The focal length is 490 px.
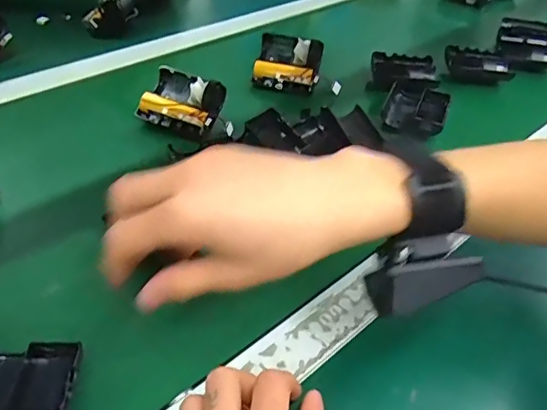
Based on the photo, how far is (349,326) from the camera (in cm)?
35.3

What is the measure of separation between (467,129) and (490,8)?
1.059 ft

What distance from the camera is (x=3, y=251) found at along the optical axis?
408 mm

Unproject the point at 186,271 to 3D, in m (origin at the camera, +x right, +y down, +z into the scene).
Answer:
(-0.048, 0.037, 0.270)

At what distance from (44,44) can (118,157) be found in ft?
0.82

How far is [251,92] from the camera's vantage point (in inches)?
23.82

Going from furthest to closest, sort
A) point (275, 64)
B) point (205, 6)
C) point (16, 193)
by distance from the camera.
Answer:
point (205, 6) > point (275, 64) > point (16, 193)

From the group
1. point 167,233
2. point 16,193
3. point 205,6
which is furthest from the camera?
point 205,6

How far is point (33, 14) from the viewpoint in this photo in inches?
26.91

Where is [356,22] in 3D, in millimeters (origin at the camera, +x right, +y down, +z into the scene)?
(162, -353, 945)

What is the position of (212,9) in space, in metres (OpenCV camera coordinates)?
(-0.130, -0.418, 1.044)

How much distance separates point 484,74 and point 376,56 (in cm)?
14.1

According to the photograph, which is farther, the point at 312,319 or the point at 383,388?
the point at 312,319

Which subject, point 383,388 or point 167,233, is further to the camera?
point 383,388

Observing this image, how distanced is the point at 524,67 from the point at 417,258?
1.704ft

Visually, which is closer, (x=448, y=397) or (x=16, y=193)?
(x=448, y=397)

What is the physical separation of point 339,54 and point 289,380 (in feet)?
2.78

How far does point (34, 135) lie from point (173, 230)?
35.1 centimetres

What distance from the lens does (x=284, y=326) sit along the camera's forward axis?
349 mm

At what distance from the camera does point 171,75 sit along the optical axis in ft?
1.77

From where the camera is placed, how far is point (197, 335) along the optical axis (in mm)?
359

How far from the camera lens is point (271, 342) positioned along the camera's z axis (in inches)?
13.36

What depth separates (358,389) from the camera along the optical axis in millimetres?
316
